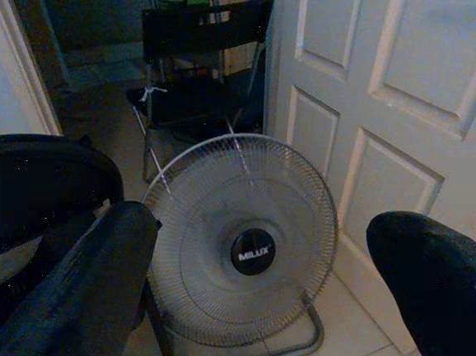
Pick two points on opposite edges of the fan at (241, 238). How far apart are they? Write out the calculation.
Physical span ≈ 43.1 cm
Edge pixels: (235, 134), (248, 344)
Span in the image = √((248 - 235)² + (344 - 134)²) = 210 px
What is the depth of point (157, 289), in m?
0.59
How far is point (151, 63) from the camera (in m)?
0.85
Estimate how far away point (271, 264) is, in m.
0.64
